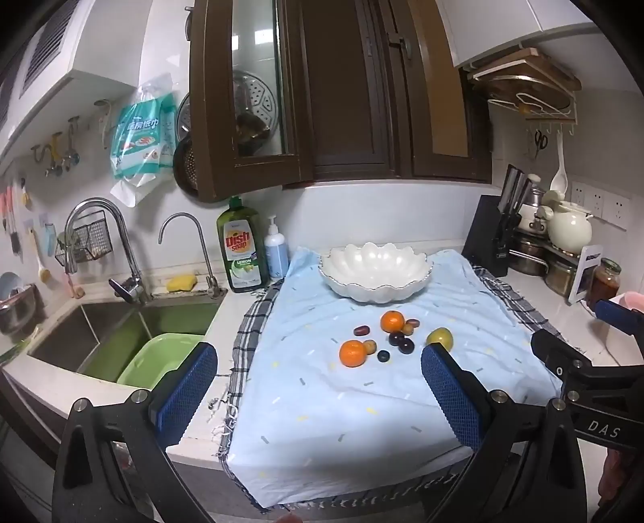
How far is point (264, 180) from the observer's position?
51.2 centimetres

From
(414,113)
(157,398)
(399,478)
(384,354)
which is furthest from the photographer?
(414,113)

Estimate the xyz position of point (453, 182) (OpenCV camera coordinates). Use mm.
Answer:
(451, -306, 703)

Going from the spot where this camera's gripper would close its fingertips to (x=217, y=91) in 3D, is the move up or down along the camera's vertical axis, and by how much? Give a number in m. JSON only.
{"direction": "up", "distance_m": 0.381}

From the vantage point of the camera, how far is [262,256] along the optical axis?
642 mm

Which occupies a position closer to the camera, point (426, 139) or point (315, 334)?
point (315, 334)

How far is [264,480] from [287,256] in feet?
1.834

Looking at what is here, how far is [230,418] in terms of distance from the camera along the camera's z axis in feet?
0.944

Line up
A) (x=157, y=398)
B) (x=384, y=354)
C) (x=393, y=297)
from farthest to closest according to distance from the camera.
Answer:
(x=393, y=297), (x=384, y=354), (x=157, y=398)

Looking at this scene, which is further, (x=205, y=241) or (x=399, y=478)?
(x=205, y=241)

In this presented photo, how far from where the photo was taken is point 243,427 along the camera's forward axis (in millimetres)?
275

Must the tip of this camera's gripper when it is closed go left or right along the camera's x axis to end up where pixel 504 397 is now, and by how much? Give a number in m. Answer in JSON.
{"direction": "right", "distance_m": 0.067}

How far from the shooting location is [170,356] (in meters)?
0.647

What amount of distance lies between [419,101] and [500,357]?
76.0cm

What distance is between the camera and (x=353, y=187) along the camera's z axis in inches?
26.26

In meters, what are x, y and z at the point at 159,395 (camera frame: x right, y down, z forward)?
(-0.056, 0.043, 0.067)

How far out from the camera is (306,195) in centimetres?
66.9

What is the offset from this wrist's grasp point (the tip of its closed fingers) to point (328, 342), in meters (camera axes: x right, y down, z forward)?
(0.017, 0.091, 0.308)

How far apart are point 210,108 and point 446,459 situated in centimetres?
64.7

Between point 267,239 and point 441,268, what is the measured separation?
0.503 m

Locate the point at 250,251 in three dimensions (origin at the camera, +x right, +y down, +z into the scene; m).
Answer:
(-0.172, -0.055, 0.609)

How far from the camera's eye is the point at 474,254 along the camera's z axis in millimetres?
667

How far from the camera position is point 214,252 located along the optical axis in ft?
2.339

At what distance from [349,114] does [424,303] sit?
645 mm

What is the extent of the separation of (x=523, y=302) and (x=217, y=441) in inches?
27.61

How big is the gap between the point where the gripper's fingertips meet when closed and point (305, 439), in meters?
0.217

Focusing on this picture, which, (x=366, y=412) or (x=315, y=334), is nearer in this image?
(x=366, y=412)
